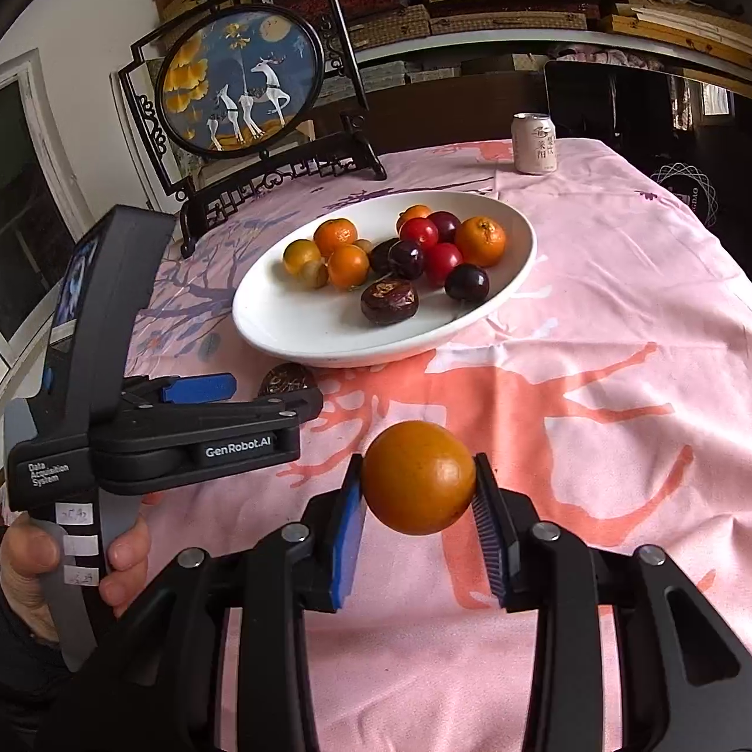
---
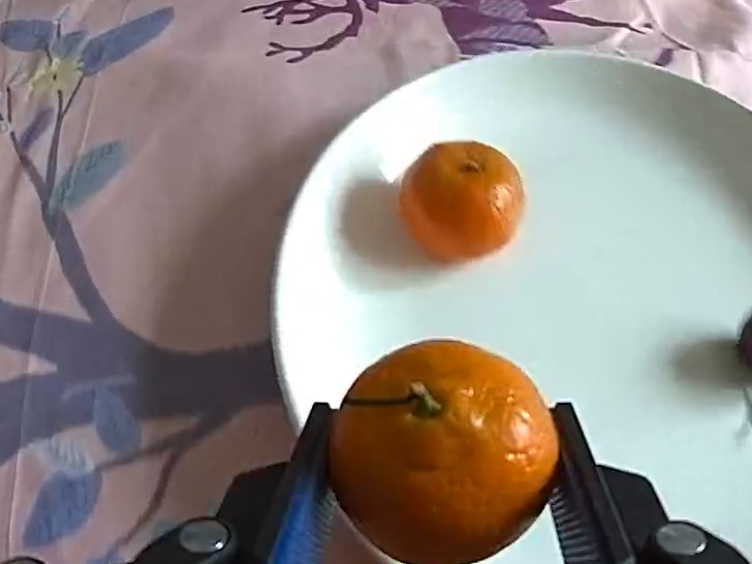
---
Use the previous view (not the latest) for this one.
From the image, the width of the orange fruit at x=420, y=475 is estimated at 4 cm.
